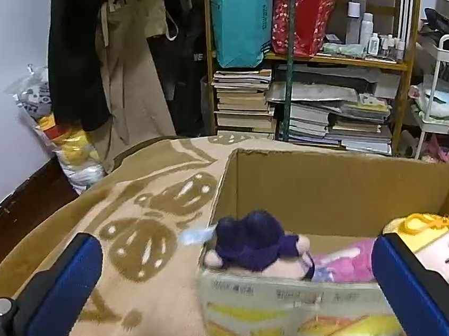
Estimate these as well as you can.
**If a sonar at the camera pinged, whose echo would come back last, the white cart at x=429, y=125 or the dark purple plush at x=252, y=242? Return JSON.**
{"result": "the white cart"}

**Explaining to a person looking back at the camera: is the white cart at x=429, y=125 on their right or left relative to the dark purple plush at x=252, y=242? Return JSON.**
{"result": "left"}

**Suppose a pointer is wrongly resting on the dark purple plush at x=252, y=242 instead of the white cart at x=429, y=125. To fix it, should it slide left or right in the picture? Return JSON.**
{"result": "right"}

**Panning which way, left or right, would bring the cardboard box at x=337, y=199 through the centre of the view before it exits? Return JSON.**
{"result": "right"}

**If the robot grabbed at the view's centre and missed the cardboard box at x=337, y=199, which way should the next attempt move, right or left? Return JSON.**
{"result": "right"}

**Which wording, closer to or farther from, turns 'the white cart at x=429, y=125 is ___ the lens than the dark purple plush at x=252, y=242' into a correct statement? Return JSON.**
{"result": "farther from"}

